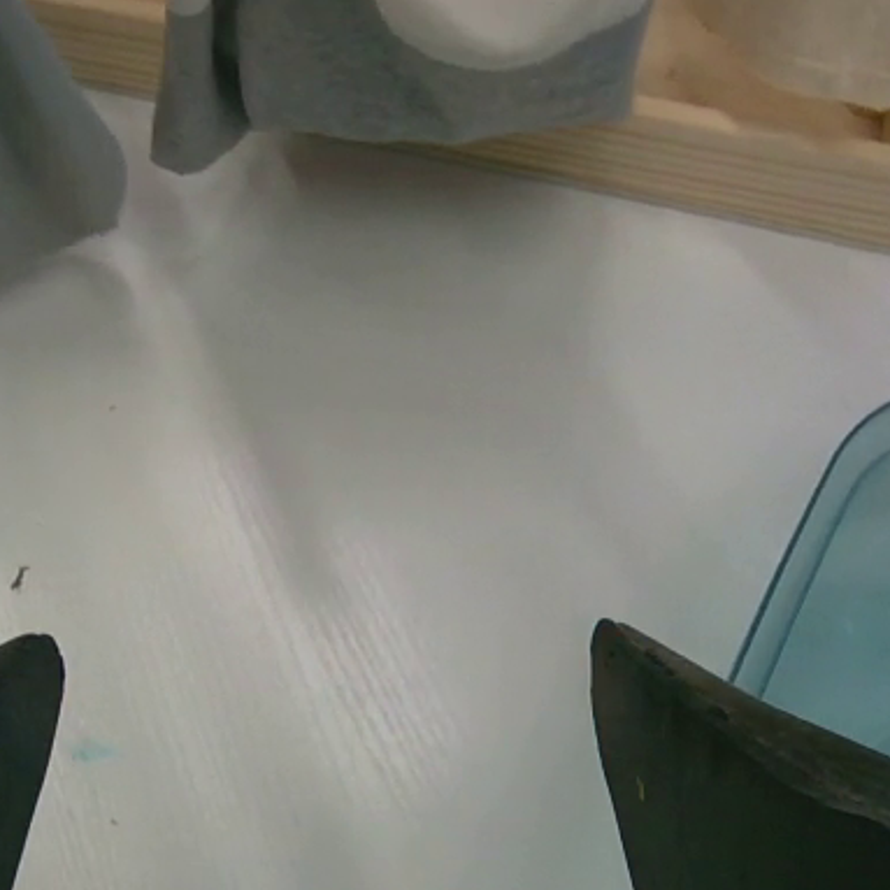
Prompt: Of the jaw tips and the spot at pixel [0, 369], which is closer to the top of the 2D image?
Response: the spot at pixel [0, 369]

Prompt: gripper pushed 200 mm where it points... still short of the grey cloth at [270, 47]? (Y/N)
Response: Y

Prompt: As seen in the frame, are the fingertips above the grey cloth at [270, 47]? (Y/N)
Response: N

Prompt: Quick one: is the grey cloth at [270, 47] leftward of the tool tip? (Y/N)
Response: Y

